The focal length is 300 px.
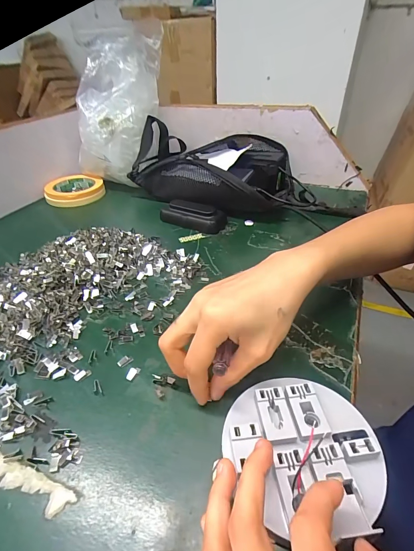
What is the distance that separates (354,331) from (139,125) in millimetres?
506

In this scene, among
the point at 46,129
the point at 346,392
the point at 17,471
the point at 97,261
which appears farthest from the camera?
the point at 46,129

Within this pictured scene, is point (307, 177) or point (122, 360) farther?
point (307, 177)

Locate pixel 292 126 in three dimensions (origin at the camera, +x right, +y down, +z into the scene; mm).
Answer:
(151, -264, 535)

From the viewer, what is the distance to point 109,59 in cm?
50.8

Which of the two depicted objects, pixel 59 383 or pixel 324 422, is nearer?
pixel 324 422

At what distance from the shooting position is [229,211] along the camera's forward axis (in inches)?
19.03

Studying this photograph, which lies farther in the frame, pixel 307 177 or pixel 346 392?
pixel 307 177

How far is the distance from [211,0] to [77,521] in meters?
1.553

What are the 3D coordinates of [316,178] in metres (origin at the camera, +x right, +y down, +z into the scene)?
(0.206, -0.183, 0.572)

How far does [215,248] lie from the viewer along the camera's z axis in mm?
424

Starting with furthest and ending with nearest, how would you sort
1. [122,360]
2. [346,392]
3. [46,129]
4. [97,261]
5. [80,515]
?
1. [46,129]
2. [97,261]
3. [122,360]
4. [346,392]
5. [80,515]

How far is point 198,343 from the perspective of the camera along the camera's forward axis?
8.35 inches

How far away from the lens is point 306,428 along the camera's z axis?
0.207 metres

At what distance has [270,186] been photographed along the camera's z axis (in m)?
0.503

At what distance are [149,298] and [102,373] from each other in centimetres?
10.3

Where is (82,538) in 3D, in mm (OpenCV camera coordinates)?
(-74, 157, 180)

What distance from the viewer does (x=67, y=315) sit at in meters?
0.326

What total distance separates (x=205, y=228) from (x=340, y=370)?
0.272 meters

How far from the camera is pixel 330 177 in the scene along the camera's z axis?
0.561m

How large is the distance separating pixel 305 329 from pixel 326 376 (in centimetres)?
5.5

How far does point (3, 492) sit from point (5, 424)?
0.164 ft

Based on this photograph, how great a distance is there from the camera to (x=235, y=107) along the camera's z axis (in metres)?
0.552
